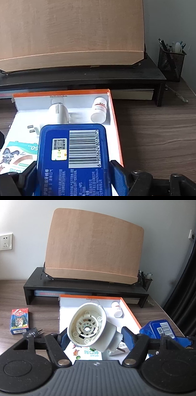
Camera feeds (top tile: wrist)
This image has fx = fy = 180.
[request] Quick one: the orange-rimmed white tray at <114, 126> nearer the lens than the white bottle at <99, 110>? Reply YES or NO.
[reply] YES.
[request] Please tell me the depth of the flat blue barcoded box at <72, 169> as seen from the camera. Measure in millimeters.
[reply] The flat blue barcoded box at <72, 169> sits about 113 mm away.
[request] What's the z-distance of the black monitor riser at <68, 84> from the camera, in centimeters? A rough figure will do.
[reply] The black monitor riser at <68, 84> sits about 39 cm away.
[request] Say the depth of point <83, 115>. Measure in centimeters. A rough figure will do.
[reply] I'd say 40 cm.
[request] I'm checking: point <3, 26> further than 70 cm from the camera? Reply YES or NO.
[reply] NO.
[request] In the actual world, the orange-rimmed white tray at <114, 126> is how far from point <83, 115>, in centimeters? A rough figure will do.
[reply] About 11 cm.
